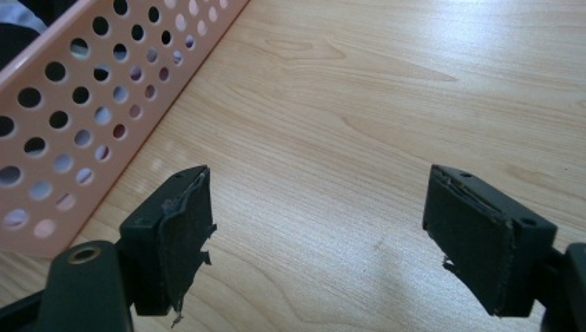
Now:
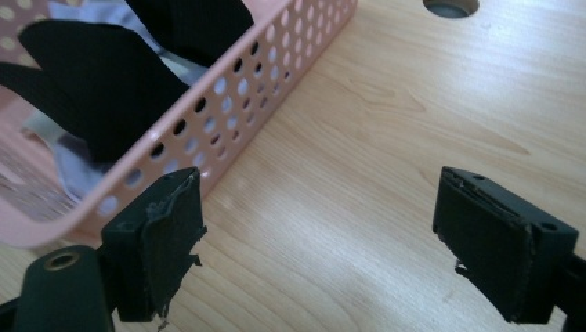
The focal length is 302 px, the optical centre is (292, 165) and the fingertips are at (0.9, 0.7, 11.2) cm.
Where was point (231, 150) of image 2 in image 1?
[133, 128]
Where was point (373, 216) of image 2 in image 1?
[294, 172]
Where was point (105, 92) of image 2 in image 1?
out of view
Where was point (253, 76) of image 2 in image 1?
[133, 41]
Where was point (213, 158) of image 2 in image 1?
[107, 136]
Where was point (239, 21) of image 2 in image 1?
out of view
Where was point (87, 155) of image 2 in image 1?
out of view
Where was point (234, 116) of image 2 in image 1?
[121, 89]
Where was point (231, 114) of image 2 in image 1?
[115, 86]
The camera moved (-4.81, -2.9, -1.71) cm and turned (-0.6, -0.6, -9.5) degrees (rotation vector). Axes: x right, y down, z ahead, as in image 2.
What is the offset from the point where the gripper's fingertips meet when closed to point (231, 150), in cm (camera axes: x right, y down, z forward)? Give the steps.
Match in image 1: (133, 128)
Lens distortion: small
Without the rotation = (133, 128) rotated by (0.6, 0.6, 9.5) degrees = (145, 100)
Shift in x = 145 − 231 = -86 px
Pixels from centre = 145 − 292 = -147 px
Depth = (focal length × move right − pixels from centre × move ahead) ÷ shift = (302 × (-4.81) − (-147) × (-1.71)) ÷ (-86) = (-1452.62 − 251.37) ÷ (-86) = -1703.99 ÷ (-86) = 19.8 cm
Right of the camera = (x − centre x) × depth ÷ focal length = (231 − 292) × 19.8 ÷ 302 = -4.0 cm
Down from the camera = (y − centre y) × depth ÷ focal length = (150 − 165) × 19.8 ÷ 302 = -1.0 cm
From the fingertips = (right, down, depth) − fingertips = (-4.0, -1.0, 19.8) − (0.9, 0.7, 11.2) = (-4.9, -1.7, 8.6) cm
If I closed now, would that point be between the fingertips? no
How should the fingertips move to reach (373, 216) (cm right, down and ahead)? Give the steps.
Match in image 1: (294, 172)
Lens distortion: small
Without the rotation = (294, 172) rotated by (0.6, 0.6, 9.5) degrees = (296, 169)
Shift in x = 296 − 373 = -77 px
Pixels from centre = 296 − 292 = 4 px
Depth = (focal length × move right − pixels from centre × move ahead) ÷ shift = (302 × (-4.81) − 4 × (-1.71)) ÷ (-77) = (-1452.62 − (-6.84)) ÷ (-77) = -1445.78 ÷ (-77) = 18.8 cm
Right of the camera = (x − centre x) × depth ÷ focal length = (373 − 292) × 18.8 ÷ 302 = 5.0 cm
Down from the camera = (y − centre y) × depth ÷ focal length = (216 − 165) × 18.8 ÷ 302 = 3.2 cm
From the fingertips = (right, down, depth) − fingertips = (5.0, 3.2, 18.8) − (0.9, 0.7, 11.2) = (4.1, 2.5, 7.6) cm
If I closed now, would that point be between the fingertips? no
